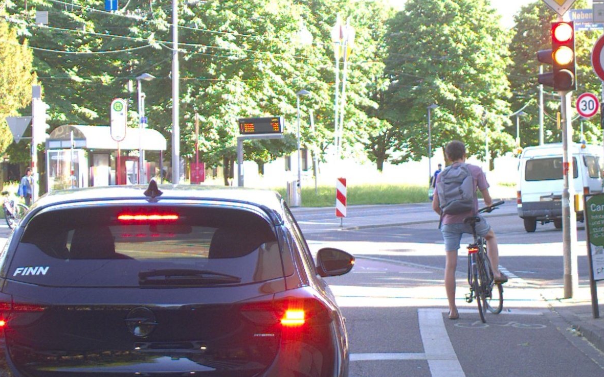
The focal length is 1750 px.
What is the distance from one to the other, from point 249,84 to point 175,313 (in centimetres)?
6872

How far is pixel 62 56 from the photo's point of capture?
7808cm

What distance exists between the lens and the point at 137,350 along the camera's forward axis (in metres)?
6.95

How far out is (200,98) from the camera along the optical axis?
75.5 m

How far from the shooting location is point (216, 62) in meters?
76.1

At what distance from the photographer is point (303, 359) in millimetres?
7011

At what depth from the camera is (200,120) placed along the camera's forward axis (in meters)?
76.0

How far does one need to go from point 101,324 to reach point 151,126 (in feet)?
183

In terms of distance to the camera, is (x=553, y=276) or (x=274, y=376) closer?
(x=274, y=376)

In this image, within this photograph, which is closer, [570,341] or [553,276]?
[570,341]

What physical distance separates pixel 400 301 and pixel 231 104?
186 feet

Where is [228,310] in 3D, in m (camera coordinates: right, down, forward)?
(-0.29, 0.48, 6.94)

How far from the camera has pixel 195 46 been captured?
74.5 metres

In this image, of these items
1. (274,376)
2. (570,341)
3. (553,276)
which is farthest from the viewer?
(553,276)

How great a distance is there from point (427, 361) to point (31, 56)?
2012 inches

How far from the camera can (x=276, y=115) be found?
253 feet

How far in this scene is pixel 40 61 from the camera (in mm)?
64634

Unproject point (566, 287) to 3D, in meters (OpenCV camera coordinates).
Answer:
(3.46, 1.29, 22.98)

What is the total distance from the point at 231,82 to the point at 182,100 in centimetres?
238

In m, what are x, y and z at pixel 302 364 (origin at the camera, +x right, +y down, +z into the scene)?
(0.00, 0.71, 7.05)

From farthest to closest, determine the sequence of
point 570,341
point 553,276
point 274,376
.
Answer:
point 553,276 → point 570,341 → point 274,376

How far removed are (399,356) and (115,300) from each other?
757 cm
